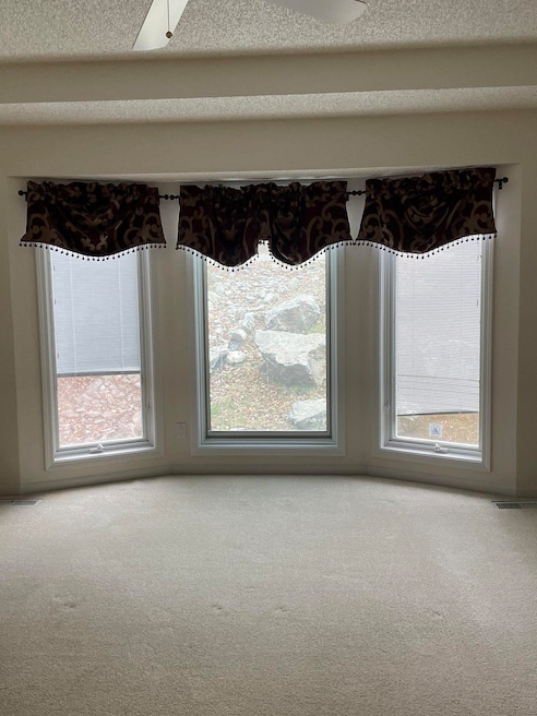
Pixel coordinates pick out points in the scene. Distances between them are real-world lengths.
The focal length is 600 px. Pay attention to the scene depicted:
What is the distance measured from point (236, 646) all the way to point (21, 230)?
2.90 m

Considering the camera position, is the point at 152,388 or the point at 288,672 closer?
the point at 288,672

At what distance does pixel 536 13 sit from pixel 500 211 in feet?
4.24

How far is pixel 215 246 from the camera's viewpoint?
4.12m

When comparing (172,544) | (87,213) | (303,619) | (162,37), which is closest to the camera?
(162,37)

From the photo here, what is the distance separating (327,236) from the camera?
158 inches

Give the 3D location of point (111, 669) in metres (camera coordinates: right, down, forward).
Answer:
(-0.59, 1.18, 2.36)

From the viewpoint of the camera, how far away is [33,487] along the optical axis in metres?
4.16

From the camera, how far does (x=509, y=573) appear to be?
298 cm

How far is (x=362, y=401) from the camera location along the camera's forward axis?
433 centimetres

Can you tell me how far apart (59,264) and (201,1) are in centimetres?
218

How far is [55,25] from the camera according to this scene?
2.71 meters

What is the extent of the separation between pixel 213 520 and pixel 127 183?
227cm

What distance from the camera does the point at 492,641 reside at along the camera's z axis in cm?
247

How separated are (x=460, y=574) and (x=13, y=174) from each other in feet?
11.5

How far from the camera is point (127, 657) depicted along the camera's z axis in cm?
243

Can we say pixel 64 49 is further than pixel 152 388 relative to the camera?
No

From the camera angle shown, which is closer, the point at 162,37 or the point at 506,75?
the point at 162,37

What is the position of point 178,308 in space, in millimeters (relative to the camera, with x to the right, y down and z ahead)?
(-648, -361, 4345)

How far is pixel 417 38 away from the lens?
2.94 metres

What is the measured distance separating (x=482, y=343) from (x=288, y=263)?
1.39 m

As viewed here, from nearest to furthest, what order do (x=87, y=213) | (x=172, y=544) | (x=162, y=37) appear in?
(x=162, y=37), (x=172, y=544), (x=87, y=213)

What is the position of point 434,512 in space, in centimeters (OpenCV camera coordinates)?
(101, 93, 371)
